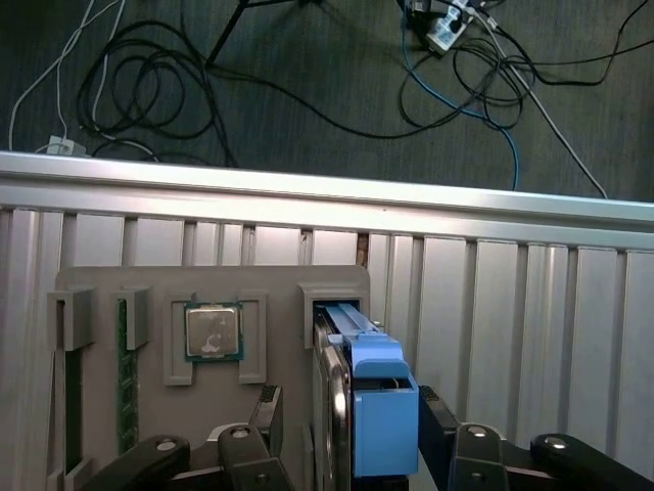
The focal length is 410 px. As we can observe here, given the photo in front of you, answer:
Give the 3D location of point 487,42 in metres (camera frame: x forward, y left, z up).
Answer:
(1.148, -0.462, 0.596)

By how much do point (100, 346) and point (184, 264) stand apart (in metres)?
0.074

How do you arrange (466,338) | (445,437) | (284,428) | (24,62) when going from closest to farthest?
(445,437) → (284,428) → (466,338) → (24,62)

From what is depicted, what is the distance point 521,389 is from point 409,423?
0.719ft

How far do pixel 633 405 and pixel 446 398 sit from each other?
0.481ft

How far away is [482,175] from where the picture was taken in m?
1.152

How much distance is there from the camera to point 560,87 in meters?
1.168

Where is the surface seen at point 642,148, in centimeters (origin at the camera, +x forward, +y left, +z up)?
(119.5, -94.3, 30.3)

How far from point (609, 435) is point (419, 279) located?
0.617 feet

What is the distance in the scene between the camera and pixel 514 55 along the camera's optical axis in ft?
3.790

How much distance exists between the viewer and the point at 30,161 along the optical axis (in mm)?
267

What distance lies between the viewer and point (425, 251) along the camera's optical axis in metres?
0.290

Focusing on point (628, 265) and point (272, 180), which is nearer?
point (272, 180)

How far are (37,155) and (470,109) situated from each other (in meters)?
1.119

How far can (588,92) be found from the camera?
3.859ft

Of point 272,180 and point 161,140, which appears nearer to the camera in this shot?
point 272,180

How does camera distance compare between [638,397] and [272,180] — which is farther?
[638,397]

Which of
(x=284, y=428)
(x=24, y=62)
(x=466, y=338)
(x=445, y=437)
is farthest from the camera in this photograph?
(x=24, y=62)

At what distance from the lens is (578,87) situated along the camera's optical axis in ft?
3.849

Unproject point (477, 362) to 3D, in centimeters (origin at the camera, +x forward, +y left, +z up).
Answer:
(29.3, -11.0, -8.2)

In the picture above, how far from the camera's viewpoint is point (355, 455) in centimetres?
11.8

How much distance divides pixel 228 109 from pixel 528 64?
86.9 centimetres

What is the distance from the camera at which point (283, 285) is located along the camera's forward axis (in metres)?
0.275
